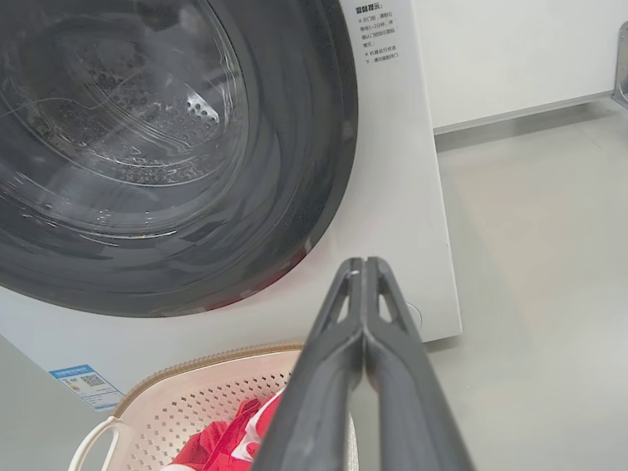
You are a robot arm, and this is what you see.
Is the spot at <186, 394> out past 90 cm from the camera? no
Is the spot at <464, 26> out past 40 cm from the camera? yes
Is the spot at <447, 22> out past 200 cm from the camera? no
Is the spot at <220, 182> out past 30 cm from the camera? yes
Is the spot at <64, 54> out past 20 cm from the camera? yes
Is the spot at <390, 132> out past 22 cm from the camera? yes
